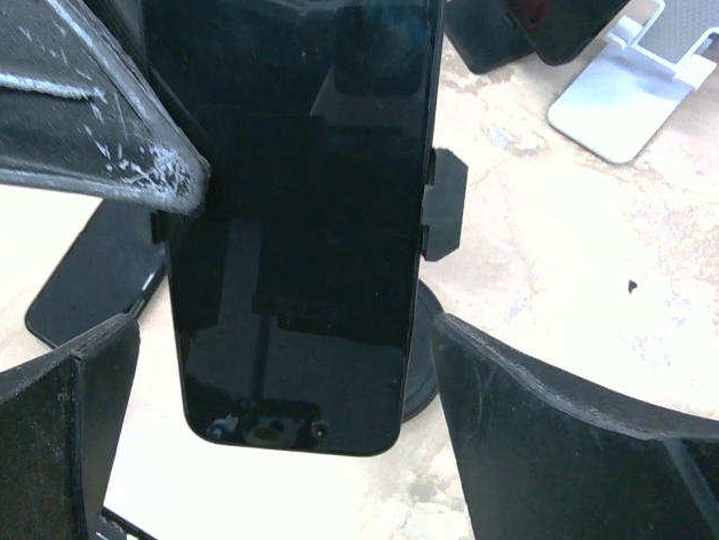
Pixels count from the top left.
How far ahead of your fingertips is the phone at (305, 82), counting only the way the gripper faces? (in cm) Reply in plain English.
2.4cm forward.

What's the sideways correction so the jaws line up with the phone at (305, 82)? (in cm) Reply in plain English.
Approximately 0.5cm right.

